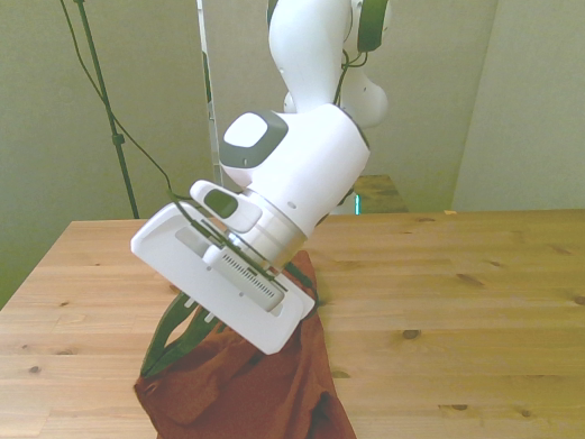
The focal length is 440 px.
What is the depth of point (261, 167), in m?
0.485
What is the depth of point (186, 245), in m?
0.453
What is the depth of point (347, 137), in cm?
46.1
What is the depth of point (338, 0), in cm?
62.3
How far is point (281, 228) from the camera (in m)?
0.451
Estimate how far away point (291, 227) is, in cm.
45.5
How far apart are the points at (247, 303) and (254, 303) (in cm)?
0.8
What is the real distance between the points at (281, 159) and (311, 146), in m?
0.034
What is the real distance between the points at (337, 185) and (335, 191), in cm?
0.6
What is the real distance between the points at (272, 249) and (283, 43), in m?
0.336
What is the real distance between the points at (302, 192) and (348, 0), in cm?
34.1
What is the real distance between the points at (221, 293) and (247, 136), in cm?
17.9
